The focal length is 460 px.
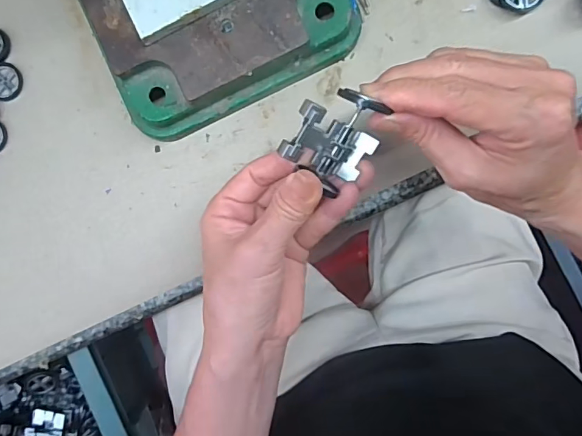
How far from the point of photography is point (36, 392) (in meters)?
0.386

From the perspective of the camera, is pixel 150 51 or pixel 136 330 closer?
pixel 150 51

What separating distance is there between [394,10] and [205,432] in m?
0.295

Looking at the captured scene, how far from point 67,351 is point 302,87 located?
9.81 inches

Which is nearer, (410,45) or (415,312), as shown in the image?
(410,45)

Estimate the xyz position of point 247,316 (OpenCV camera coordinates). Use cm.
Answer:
(-2.4, 5.2, 24.5)

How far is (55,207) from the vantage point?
31.4 cm

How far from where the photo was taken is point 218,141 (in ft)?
1.032

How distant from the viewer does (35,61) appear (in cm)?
31.1

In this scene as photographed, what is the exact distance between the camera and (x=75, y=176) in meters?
0.313

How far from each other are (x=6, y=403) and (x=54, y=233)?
0.594 feet

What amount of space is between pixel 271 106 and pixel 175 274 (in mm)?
135

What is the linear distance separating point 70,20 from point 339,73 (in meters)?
0.197

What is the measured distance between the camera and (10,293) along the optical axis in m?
0.316

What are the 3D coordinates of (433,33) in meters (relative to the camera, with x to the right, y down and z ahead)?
(0.093, -0.123, 0.312)

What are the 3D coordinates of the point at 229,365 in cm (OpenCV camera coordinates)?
(-3.4, 8.0, 25.2)

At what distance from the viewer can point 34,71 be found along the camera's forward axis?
0.311m

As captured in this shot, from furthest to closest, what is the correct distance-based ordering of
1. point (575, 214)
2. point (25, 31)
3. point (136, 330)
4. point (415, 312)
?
1. point (136, 330)
2. point (415, 312)
3. point (25, 31)
4. point (575, 214)

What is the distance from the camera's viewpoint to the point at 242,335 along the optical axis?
24.7cm

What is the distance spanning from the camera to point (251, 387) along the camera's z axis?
26.7cm

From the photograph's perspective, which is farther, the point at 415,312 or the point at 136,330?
the point at 136,330

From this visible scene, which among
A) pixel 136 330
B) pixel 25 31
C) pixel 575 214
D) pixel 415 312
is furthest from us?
pixel 136 330

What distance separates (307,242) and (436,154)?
8.7cm
